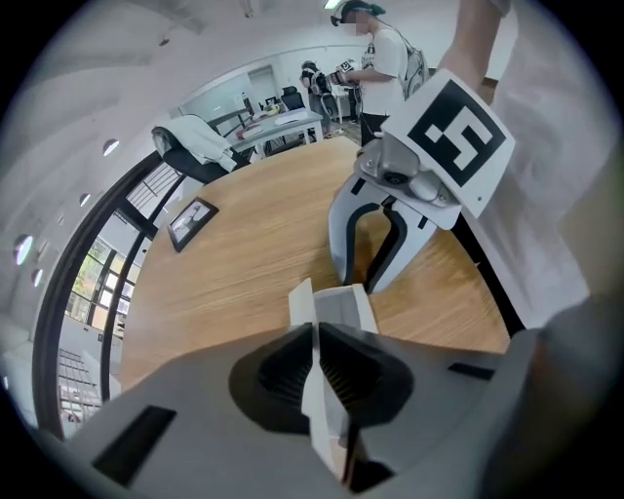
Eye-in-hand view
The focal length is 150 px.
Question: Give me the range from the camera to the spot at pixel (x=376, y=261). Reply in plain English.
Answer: Looks like 6.6 inches.

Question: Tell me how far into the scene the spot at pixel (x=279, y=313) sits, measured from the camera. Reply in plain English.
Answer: Looks like 7.5 inches.

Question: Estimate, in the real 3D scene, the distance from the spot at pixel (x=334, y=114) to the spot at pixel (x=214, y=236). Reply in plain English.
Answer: It's about 166.7 inches.

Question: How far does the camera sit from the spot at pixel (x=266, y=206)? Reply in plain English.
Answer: Approximately 12.6 inches.

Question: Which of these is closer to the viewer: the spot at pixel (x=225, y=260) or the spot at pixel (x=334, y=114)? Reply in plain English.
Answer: The spot at pixel (x=225, y=260), by the look of it.

